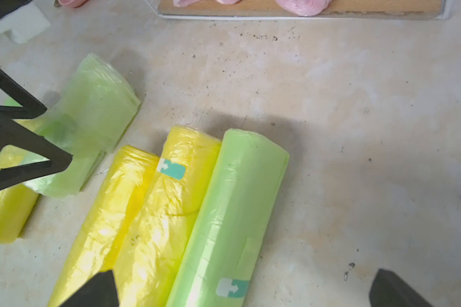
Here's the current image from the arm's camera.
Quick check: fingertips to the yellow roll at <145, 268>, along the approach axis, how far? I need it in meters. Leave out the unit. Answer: 0.058
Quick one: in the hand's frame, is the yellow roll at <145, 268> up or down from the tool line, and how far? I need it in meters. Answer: 0.074 down
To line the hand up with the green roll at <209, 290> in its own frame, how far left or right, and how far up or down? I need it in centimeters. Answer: 2.3 to the left and 6.6 down
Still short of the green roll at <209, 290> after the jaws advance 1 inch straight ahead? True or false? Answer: True
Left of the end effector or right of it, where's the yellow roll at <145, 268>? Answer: left
